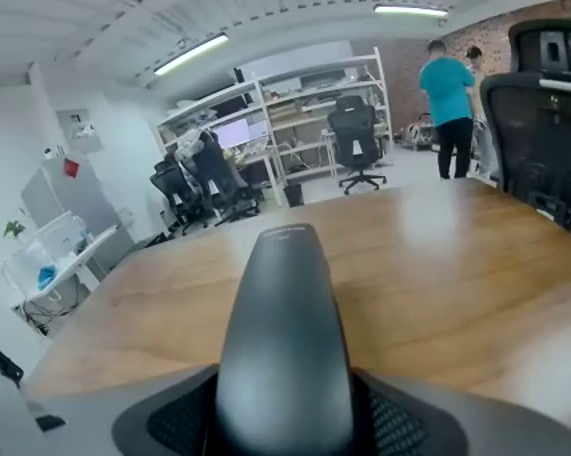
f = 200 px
the point at x=307, y=132 depth - 3.24 metres
the point at x=355, y=134 range from camera - 1.95 metres
camera proximity the point at x=300, y=218 vs the point at x=232, y=183 - the point at x=300, y=218
estimated depth of the point at x=302, y=199 - 2.31 metres
the point at x=412, y=374 observed depth - 0.10 metres
